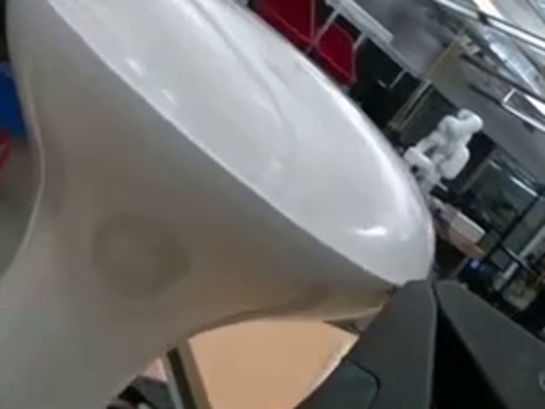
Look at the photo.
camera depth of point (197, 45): 11.6 cm.
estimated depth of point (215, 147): 10.7 cm.
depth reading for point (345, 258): 11.0 cm.
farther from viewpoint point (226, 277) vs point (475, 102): Point (475, 102).
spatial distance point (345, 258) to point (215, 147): 2.9 cm.
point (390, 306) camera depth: 9.0 cm.
